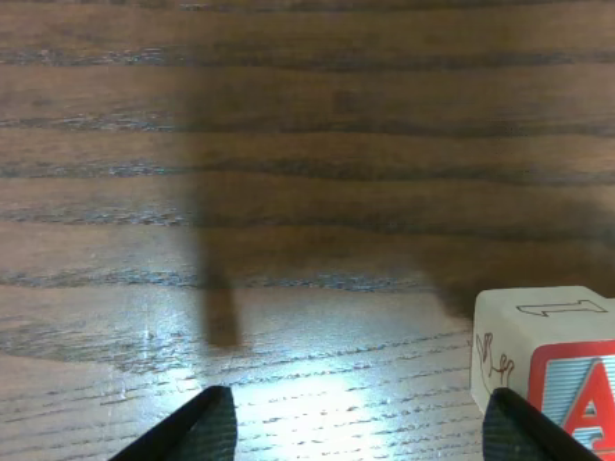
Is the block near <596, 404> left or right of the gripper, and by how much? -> Right 1.8 inches.
